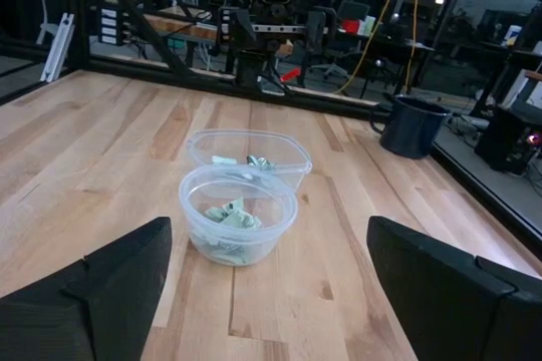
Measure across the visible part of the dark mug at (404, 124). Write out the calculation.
Physical span: about 11.2 cm
Endpoints: (391, 151), (417, 99)
Span in pixels = sqrt((417 - 391)^2 + (151 - 99)^2) = 58 px
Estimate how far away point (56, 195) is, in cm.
32.9
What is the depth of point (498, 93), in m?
3.422
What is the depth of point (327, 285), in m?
0.290
